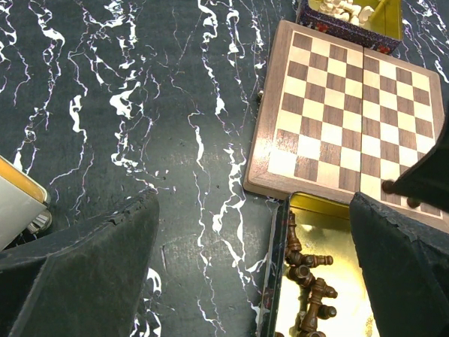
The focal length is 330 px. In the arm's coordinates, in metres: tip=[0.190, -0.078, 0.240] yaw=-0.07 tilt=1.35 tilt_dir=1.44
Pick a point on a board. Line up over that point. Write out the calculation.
Board: pixel (345, 92)
Going straight down, the gripper lands at: (201, 268)
Offset right in the image ≈ 0.187 m
Offset up in the image ≈ 0.249 m
Image right, in the arm's axes = (cos(yaw), sin(yaw)) = (cos(-0.07), sin(-0.07)) = (0.998, -0.070)
Image up, in the arm's axes = (-sin(yaw), cos(yaw)) = (0.070, 0.998)
Move = offset right · image right + offset up · image up = 0.187 · (0.998, -0.070) + 0.249 · (0.070, 0.998) = (0.204, 0.235) m
Target = tip + move = (0.190, -0.078) + (0.204, 0.235) = (0.394, 0.157) m
Length of the move = √(0.204² + 0.235²) = 0.311 m
Already lined up (within 0.02 m)? 0.311 ≥ 0.02, so no
